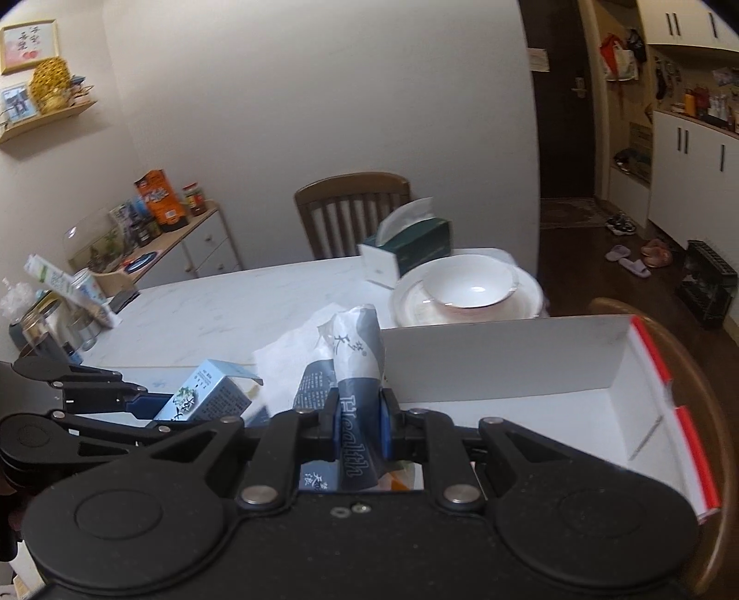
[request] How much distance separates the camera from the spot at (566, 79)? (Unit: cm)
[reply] 190.8cm
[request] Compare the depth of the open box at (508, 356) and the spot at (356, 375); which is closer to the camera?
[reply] the spot at (356, 375)
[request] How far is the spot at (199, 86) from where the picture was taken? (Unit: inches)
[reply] 40.1in
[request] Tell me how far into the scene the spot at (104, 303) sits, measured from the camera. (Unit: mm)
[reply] 777mm
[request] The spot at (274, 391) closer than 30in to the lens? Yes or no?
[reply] yes
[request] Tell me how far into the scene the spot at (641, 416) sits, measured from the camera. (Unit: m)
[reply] 0.234m
